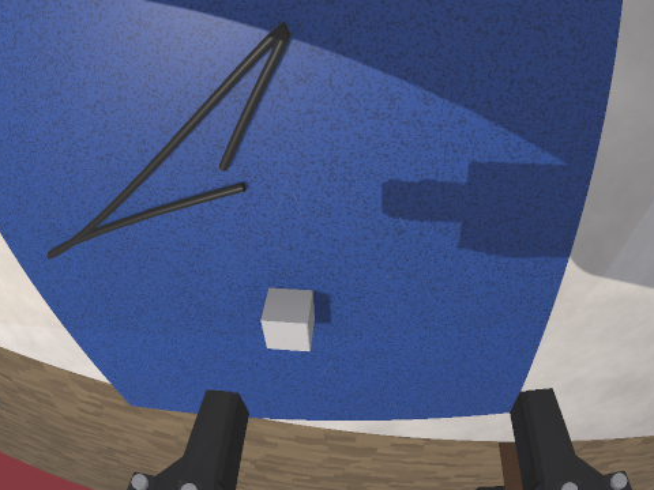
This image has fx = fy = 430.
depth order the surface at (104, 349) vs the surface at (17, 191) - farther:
the surface at (104, 349)
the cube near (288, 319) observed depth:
10.1 inches
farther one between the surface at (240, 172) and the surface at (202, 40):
the surface at (240, 172)
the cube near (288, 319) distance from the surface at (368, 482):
96.3 inches
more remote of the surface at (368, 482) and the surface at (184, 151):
the surface at (368, 482)
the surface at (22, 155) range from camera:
8.8 inches
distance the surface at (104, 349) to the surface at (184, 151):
9.6 inches
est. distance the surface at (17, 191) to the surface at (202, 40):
7.1 inches
